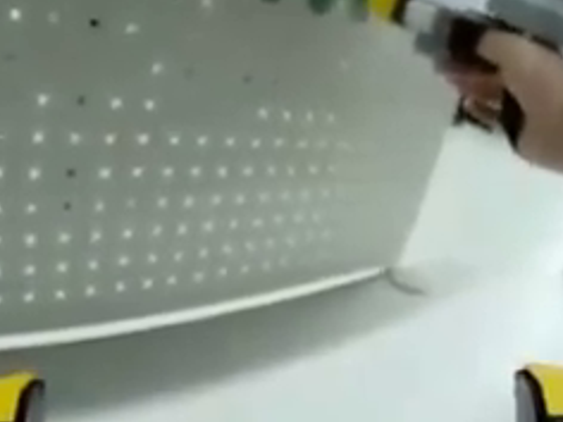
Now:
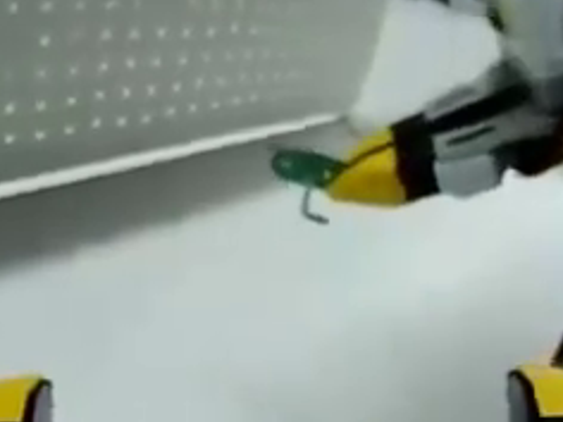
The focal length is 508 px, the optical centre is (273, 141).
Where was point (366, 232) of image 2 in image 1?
[407, 394]
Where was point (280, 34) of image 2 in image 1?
[331, 196]
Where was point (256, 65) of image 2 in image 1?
[306, 227]
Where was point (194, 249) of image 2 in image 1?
[238, 412]
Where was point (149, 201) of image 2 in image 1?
[195, 360]
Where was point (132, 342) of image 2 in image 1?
out of view
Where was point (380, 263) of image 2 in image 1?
out of view
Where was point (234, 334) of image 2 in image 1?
out of view
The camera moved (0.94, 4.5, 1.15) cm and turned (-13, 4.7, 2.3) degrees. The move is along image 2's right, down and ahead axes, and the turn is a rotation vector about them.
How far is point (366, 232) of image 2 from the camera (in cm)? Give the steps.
Match in image 1: (407, 394)
Lens distortion: too large to triangulate
Depth by eye ≈ 45.3 cm
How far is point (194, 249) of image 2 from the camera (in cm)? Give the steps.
Match in image 1: (238, 412)
Lens distortion: too large to triangulate
Depth by eye ≈ 37.8 cm
